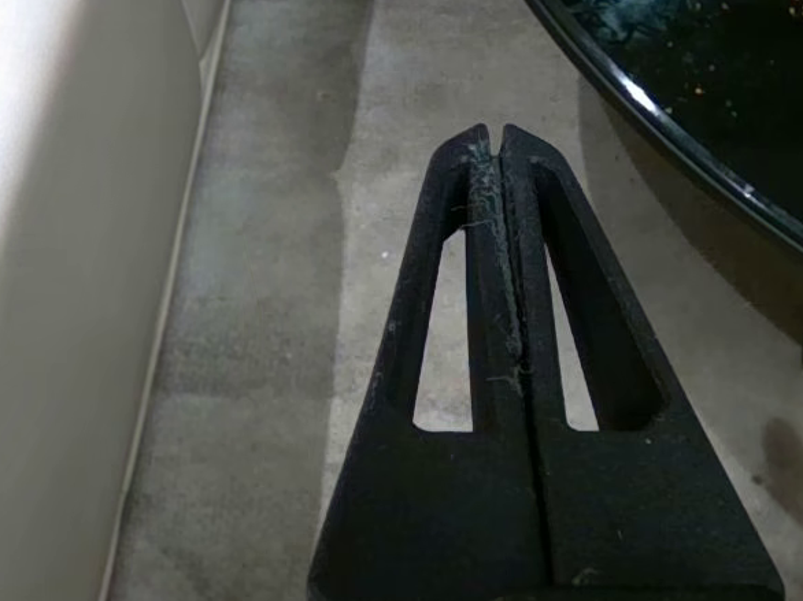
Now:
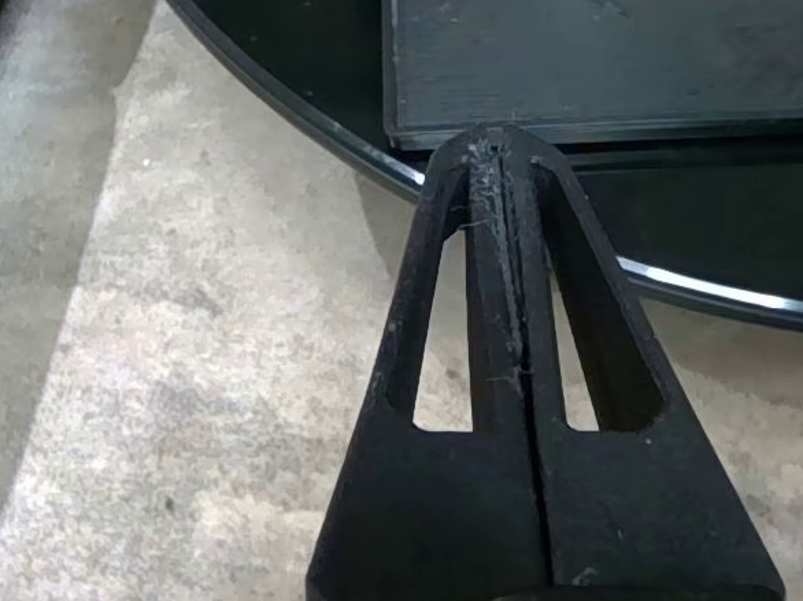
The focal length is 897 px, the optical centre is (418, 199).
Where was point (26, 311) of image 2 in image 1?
[284, 428]
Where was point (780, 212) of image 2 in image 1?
out of view
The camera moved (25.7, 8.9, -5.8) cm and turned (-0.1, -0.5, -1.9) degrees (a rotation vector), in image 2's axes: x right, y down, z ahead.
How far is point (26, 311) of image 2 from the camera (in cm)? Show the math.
Match in image 1: (284, 428)
Lens distortion: small
With the camera's turn undone = (284, 428) rotated by (0.1, 0.5, 1.9) degrees = (285, 422)
Shift in x = 285 - 26 = 259 px
Pixels from centre = 285 - 418 = -133 px
Depth = (focal length * move right - pixels from centre * move ahead) / shift = (897 * 25.7 - (-133) * (-5.8)) / 259 = (23052.9 - 771.4) / 259 = 22281.5 / 259 = 86.0 cm
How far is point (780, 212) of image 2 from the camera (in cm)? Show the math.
Match in image 1: out of view, so can't triangulate
Depth ~ 38.8 cm
